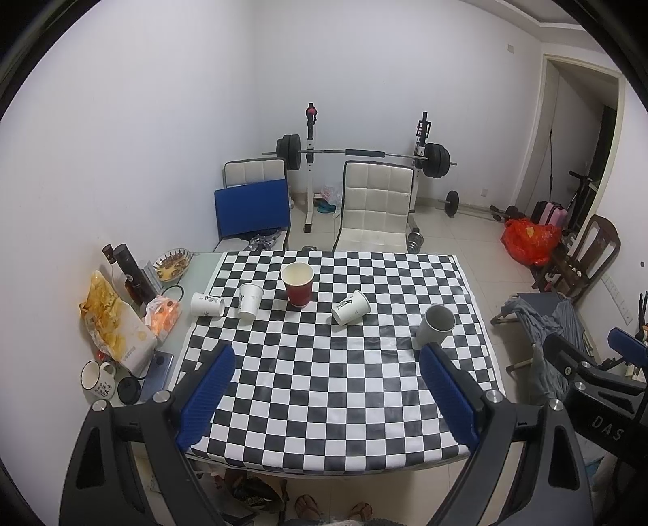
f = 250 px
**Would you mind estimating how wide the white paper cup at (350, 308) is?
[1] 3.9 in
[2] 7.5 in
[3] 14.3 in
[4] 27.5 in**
1

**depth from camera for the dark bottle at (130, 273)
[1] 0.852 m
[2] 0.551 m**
2

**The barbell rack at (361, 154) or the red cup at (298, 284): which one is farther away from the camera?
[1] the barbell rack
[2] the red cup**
1

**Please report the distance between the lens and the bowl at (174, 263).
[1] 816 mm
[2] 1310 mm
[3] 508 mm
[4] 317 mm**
1

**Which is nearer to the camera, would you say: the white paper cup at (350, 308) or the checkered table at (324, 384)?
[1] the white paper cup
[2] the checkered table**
2

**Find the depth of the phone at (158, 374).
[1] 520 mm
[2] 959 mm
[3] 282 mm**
1

